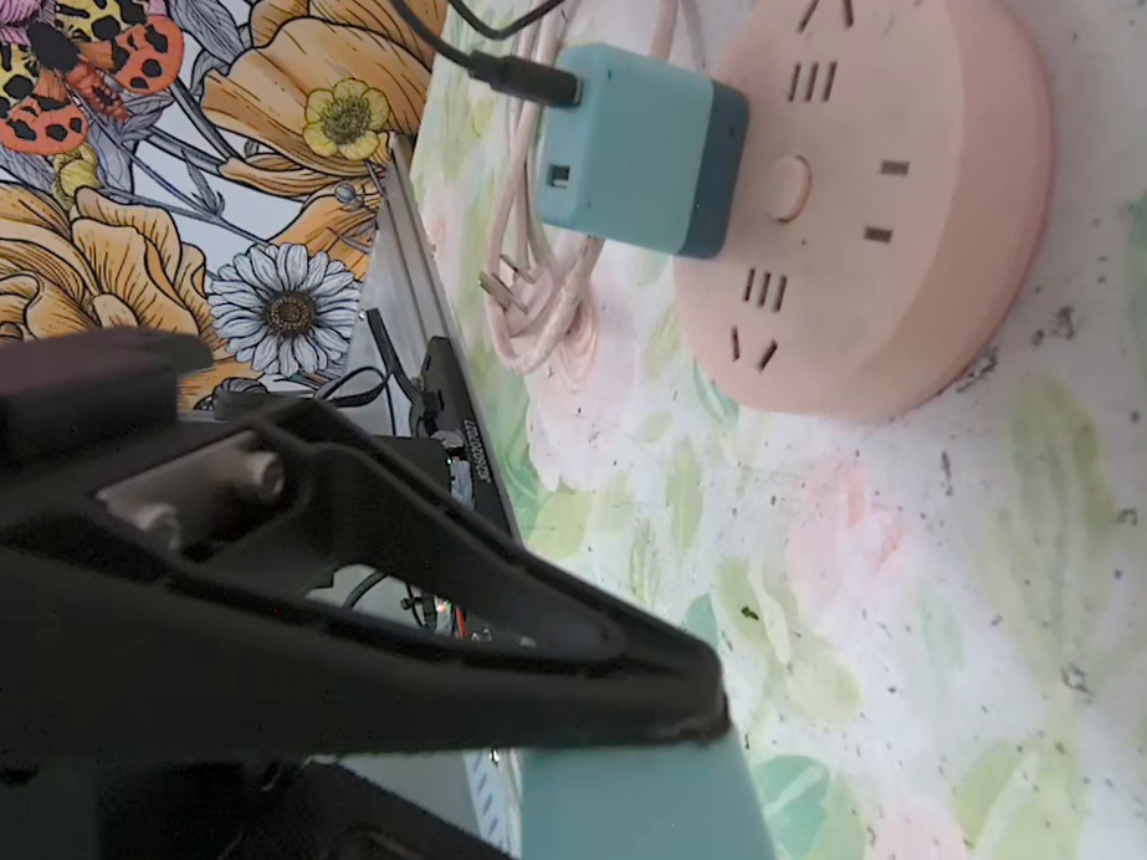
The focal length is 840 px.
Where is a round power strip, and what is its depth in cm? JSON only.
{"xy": [850, 300], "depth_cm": 18.2}
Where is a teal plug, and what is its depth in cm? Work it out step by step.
Pixel: (643, 144)
Edges: (542, 130), (736, 170)
Apparent size = √((736 - 542)² + (170 - 130)²) = 198 px
True size ≈ 5.0 cm
Depth = focal length × true size / apparent size = 840 × 5.0 / 198 = 21.2 cm
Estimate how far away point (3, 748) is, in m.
0.08
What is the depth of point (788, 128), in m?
0.20
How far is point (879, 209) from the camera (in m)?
0.18
